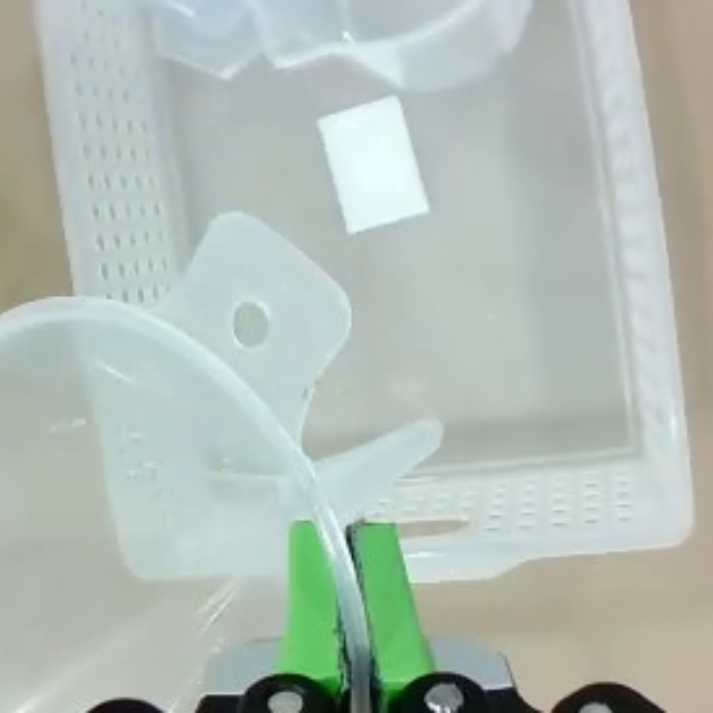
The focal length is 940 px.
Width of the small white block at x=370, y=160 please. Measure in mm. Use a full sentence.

The small white block at x=370, y=160 has a width of 36 mm.

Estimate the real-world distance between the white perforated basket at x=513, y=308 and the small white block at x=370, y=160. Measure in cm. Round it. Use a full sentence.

The vector from the white perforated basket at x=513, y=308 to the small white block at x=370, y=160 has a length of 9 cm.

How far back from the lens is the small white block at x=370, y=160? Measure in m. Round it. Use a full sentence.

Seen from the camera, the small white block at x=370, y=160 lies at a depth of 0.39 m.

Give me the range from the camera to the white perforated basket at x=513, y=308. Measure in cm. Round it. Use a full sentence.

The estimated depth of the white perforated basket at x=513, y=308 from the camera is 38 cm.

